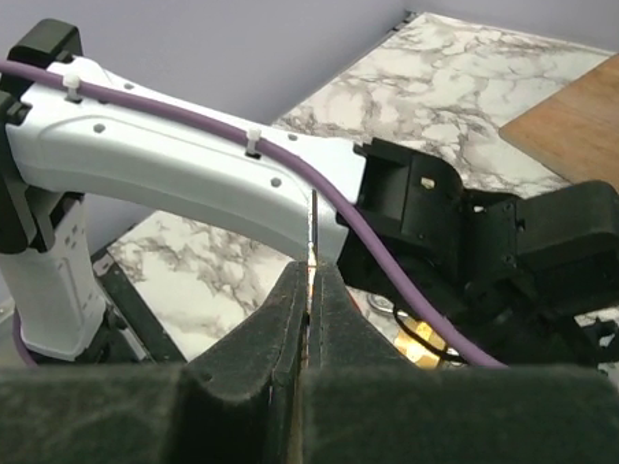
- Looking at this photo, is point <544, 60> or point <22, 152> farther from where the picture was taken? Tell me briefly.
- point <544, 60>
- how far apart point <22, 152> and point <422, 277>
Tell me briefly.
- About 8.4 inches, straight-line.
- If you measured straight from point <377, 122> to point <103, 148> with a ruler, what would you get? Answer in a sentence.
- They're about 23.4 inches apart.
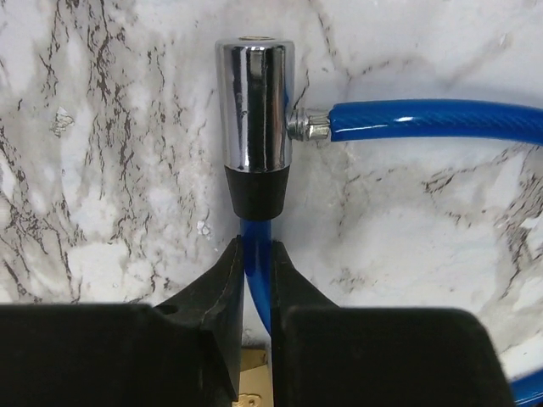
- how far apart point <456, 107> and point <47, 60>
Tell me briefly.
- About 5.6 inches, straight-line.
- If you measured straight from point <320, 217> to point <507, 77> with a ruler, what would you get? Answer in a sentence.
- They're about 3.4 inches apart.
